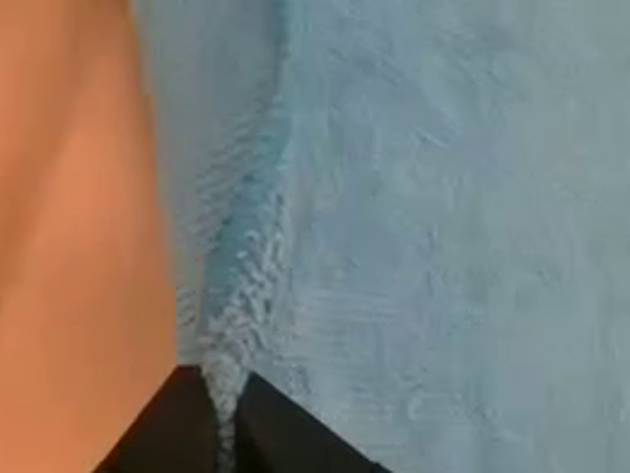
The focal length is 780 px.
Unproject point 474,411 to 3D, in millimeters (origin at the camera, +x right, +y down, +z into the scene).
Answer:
(31, 35, 164)

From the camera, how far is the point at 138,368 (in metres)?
0.148

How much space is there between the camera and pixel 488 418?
164mm

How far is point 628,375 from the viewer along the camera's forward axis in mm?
173

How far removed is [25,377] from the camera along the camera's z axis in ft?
0.469

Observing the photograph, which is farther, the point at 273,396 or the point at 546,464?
the point at 546,464

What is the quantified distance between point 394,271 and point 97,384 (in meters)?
0.063

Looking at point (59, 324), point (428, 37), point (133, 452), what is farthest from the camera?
point (428, 37)

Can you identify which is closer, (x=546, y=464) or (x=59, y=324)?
(x=59, y=324)

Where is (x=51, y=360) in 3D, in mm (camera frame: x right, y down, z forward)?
(-51, 24, 144)

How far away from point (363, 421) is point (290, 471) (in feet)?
0.276

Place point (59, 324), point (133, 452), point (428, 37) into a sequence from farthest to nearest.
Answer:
1. point (428, 37)
2. point (59, 324)
3. point (133, 452)

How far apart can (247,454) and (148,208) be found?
7.8 cm

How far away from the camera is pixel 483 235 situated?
0.548 feet

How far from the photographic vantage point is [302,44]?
159mm

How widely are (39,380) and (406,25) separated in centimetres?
10.2

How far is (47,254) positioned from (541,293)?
0.100 metres

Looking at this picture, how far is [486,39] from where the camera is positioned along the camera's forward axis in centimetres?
16.9

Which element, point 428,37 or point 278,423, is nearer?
point 278,423

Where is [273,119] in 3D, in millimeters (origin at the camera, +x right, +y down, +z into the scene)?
(-9, -23, 155)

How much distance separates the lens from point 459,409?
16.3 centimetres

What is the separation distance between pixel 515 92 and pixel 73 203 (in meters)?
0.092

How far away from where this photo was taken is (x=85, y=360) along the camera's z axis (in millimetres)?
146
